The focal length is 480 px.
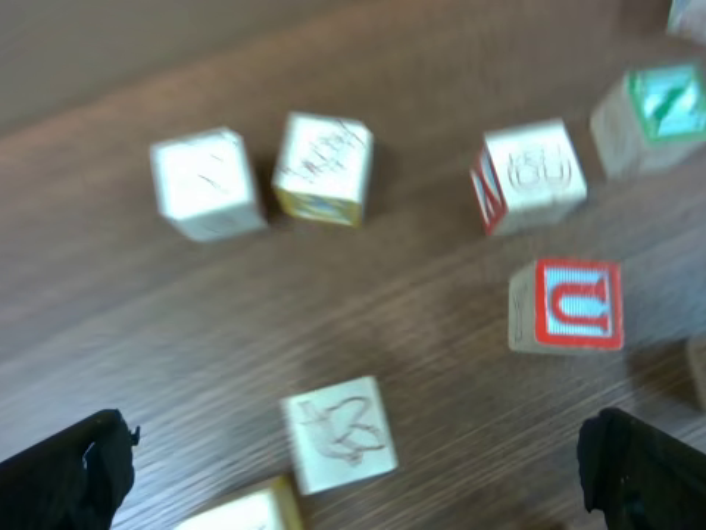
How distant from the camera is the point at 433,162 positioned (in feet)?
0.678

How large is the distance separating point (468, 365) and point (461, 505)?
1.98 inches

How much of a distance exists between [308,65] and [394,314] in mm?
122

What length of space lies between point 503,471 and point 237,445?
100 mm

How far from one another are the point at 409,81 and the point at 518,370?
135mm

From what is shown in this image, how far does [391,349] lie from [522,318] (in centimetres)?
5.1

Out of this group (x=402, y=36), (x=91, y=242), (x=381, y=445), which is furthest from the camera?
(x=402, y=36)

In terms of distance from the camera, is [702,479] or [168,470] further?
[168,470]

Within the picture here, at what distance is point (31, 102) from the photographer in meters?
0.217

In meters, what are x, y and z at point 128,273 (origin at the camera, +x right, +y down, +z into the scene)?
(-0.092, 0.003, 0.198)

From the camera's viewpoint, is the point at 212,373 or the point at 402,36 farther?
the point at 402,36

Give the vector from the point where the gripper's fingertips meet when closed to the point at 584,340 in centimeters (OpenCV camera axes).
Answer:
(7.6, -0.9, 6.1)

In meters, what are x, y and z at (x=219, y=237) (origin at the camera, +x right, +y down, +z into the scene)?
(-0.055, -0.011, 0.200)

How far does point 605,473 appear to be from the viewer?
9.0cm

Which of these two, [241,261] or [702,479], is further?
[241,261]

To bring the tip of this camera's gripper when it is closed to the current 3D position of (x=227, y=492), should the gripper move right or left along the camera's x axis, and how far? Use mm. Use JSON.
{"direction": "left", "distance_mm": 47}

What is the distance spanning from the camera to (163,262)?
0.198 m

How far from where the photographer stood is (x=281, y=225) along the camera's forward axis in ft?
0.660

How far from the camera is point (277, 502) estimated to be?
5.95 inches

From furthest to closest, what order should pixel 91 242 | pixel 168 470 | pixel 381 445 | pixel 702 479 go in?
pixel 91 242, pixel 168 470, pixel 381 445, pixel 702 479

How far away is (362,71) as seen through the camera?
0.219m

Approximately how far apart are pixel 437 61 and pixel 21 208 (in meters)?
0.195

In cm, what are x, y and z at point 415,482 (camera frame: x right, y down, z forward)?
(2.3, 8.0, 17.4)

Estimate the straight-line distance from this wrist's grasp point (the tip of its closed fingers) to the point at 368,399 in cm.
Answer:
6.1

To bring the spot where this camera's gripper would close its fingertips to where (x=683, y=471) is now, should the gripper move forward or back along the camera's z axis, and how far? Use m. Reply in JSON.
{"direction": "back", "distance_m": 0.027}

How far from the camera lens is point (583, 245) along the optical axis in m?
0.196

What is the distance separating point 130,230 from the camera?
202 mm
